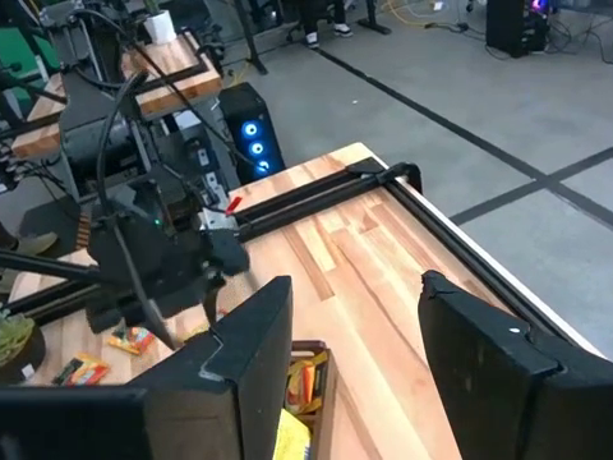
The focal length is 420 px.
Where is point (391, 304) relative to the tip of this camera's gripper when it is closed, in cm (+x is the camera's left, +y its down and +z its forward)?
(-10.3, 8.6, 46.7)

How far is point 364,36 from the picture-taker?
4.607 m

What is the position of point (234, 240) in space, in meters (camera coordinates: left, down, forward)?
(0.091, 0.014, 0.533)

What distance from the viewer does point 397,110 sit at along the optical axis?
301.0 centimetres

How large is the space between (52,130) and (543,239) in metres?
1.992

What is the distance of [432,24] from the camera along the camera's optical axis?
4371mm

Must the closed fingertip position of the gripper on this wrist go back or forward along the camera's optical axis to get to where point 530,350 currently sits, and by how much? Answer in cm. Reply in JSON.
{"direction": "back", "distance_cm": 4.3}

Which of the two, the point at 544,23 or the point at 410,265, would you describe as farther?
the point at 544,23

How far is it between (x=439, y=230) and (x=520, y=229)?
54.09 inches

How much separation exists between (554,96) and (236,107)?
204.8 centimetres

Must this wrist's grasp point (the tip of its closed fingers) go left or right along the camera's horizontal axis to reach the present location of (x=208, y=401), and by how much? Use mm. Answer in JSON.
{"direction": "left", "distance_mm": 26}

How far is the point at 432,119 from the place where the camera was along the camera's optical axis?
2793mm

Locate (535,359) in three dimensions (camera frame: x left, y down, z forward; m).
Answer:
(-0.036, 0.020, 0.063)

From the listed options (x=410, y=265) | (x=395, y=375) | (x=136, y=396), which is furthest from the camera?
(x=410, y=265)

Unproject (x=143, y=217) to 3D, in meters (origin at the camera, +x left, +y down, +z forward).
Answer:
(0.144, -0.011, 0.375)

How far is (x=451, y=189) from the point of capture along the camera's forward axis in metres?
2.142

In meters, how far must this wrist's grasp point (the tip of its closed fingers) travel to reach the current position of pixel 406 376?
0.423

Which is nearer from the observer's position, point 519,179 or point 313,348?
point 313,348

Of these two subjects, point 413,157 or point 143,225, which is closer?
point 143,225

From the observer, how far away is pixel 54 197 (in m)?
2.825

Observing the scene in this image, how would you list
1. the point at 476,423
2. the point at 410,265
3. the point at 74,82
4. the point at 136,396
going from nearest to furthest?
1. the point at 136,396
2. the point at 476,423
3. the point at 74,82
4. the point at 410,265

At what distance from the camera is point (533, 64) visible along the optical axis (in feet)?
10.112

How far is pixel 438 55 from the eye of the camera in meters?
3.655

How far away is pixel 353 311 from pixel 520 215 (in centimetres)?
159.8

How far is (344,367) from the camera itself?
0.519m

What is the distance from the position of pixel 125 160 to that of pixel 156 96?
1308 millimetres

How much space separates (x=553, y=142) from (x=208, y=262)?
2.375 meters
